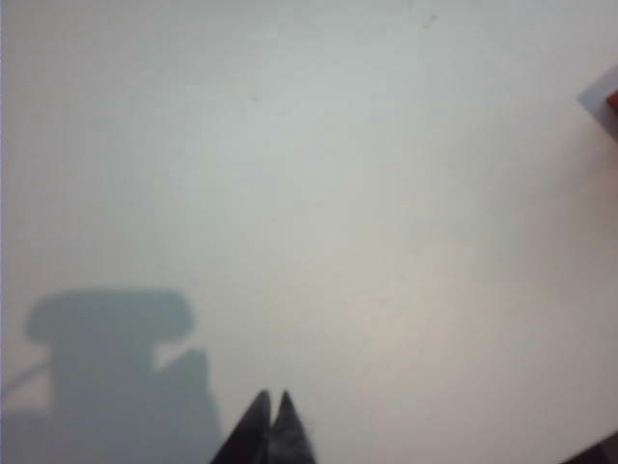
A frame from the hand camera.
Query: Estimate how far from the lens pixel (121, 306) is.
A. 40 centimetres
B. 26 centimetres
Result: B. 26 centimetres
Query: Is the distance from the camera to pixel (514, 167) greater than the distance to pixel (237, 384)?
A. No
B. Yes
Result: B. Yes
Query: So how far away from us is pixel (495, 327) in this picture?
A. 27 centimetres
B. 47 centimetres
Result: A. 27 centimetres
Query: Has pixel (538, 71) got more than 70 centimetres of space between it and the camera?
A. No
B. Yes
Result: A. No
